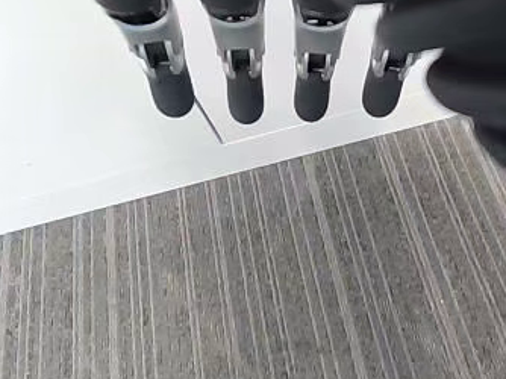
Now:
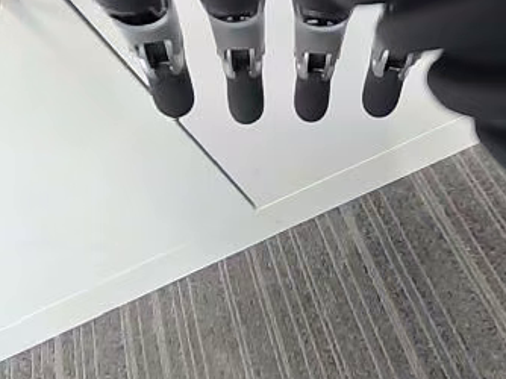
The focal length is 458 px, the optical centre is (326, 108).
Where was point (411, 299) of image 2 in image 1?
[352, 250]
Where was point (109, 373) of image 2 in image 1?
[55, 275]
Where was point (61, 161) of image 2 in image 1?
[37, 63]
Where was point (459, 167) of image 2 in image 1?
[421, 138]
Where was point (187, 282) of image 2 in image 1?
[143, 203]
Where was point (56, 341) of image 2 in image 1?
[6, 239]
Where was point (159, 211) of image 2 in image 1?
[127, 130]
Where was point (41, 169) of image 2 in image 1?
[16, 67]
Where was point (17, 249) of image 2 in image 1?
out of view
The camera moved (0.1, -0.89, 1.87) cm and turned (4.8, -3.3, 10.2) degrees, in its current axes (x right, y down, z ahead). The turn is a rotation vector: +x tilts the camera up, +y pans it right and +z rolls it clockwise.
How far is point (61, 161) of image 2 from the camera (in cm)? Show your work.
Match in image 1: (37, 63)
Lens distortion: small
Corrected for the turn = (37, 63) rotated by (-4.8, 3.3, -10.2) degrees = (73, 150)
Shift in x = 73 − 61 = 12 px
Pixels from centre = 73 − 326 = -253 px
Depth = (focal length × move right − pixels from centre × move ahead) / shift = (458 × 0.1 − (-253) × 1.87) / 12 = (45.8 − (-473.11)) / 12 = 518.91 / 12 = 43.2 cm
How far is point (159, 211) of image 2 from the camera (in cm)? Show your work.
Match in image 1: (127, 130)
Lens distortion: small
Corrected for the turn = (127, 130) rotated by (-4.8, 3.3, -10.2) degrees = (166, 200)
Shift in y = 200 − 211 = -11 px
Pixels from centre = 200 − 108 = 92 px
Depth = (focal length × move down − pixels from centre × move ahead) / shift = (458 × (-0.89) − 92 × 1.87) / (-11) = (-407.62 − 172.04) / (-11) = -579.66 / (-11) = 52.7 cm
